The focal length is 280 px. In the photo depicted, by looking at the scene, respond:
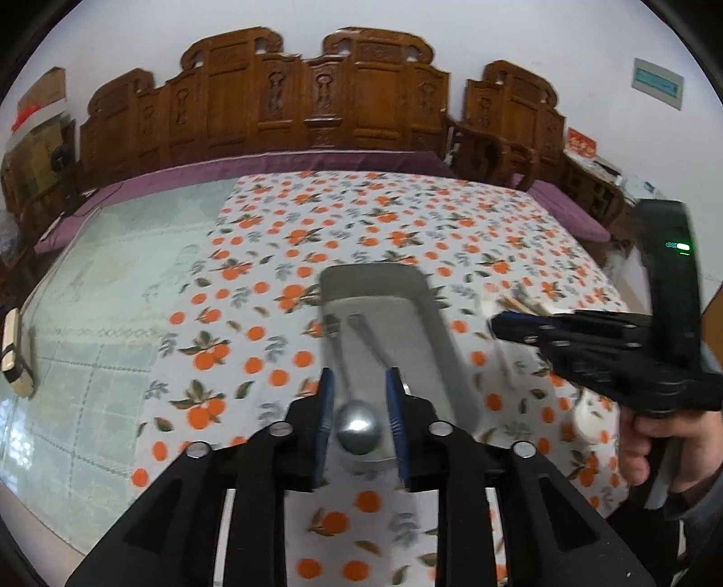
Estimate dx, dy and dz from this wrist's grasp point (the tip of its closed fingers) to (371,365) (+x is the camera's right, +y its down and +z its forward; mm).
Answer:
(11, 25, 155)

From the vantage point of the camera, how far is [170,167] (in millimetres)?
1028

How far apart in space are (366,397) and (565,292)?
0.41 metres

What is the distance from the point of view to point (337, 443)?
227mm

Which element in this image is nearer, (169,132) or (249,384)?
(249,384)

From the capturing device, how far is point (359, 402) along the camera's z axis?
25.4 cm

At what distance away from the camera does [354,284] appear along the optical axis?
0.33 m

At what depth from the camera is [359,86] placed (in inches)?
38.25

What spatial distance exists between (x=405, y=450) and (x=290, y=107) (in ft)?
4.46

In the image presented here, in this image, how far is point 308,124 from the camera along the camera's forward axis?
104.8cm

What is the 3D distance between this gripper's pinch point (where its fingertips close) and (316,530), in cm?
15.8

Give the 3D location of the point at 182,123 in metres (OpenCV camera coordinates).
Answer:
(-0.869, -0.894, 0.922)

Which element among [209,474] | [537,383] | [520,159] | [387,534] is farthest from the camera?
[520,159]

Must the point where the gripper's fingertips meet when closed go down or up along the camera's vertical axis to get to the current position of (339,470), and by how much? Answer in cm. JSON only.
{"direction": "down", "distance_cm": 10.7}

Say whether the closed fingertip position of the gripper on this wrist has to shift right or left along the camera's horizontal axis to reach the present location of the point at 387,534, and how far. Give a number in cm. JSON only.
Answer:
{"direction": "right", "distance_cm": 2.3}

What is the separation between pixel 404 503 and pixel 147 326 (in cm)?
36.9

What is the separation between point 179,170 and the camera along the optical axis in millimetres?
969

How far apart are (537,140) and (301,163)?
1.31 m

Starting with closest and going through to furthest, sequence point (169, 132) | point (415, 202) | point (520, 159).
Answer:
point (415, 202) < point (520, 159) < point (169, 132)

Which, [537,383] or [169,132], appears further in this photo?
[169,132]

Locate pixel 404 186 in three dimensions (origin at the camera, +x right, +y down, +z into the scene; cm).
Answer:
(10.3, -28.5, 60.6)

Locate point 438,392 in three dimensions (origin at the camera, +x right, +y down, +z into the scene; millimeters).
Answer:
(80, 88, 268)

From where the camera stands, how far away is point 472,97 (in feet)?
3.35

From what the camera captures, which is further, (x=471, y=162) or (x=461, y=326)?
(x=471, y=162)

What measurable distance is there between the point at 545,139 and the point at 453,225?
53.67 inches

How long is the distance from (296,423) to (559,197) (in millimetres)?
1515

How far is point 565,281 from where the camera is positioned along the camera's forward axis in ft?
1.40
